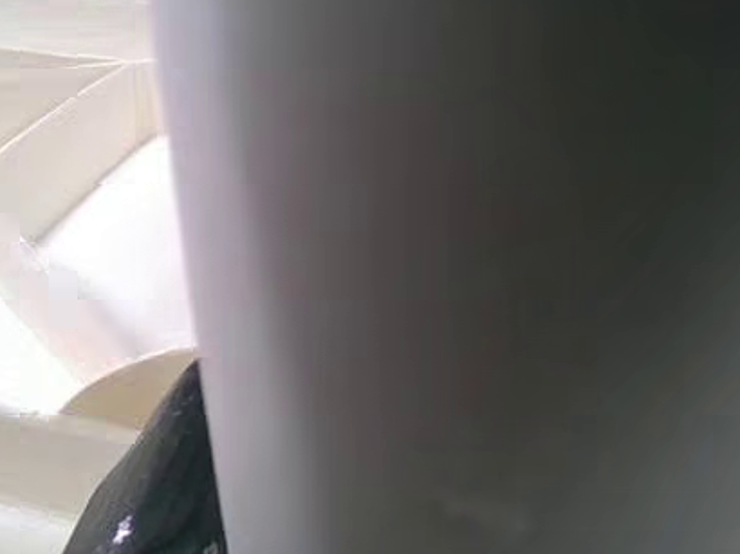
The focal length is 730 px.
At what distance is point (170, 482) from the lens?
6.1 centimetres

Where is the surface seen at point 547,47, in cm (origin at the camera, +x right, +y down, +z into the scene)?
(1.0, -1.3, 4.0)

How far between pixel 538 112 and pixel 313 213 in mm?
16

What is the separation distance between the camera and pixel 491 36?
4.1cm

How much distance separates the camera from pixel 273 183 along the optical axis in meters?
0.050

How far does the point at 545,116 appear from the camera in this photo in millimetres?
42

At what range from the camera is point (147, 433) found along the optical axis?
69 millimetres

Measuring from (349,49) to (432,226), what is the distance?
0.039 feet

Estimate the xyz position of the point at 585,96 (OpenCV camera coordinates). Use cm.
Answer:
(1.2, -1.0, 4.1)

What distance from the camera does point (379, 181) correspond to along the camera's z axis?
46 millimetres

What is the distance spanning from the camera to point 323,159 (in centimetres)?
4.7

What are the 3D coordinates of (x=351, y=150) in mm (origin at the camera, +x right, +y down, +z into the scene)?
(-1, -8, 46)

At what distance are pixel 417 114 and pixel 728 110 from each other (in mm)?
18

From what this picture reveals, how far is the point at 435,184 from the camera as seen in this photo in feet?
0.147

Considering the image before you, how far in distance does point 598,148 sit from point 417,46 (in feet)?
0.040

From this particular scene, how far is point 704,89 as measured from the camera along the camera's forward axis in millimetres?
41
